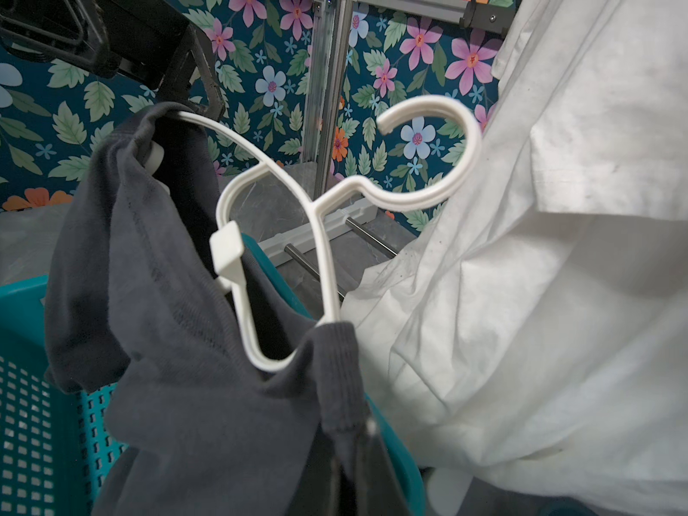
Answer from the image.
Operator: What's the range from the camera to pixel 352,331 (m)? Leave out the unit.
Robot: 0.081
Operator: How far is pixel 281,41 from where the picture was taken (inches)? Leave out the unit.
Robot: 27.1
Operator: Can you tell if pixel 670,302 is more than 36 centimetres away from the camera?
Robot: no
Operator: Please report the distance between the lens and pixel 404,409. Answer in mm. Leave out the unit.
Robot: 309
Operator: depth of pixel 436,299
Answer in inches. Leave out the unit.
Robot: 12.1
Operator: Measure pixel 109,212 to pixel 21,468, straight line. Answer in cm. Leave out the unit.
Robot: 21.7
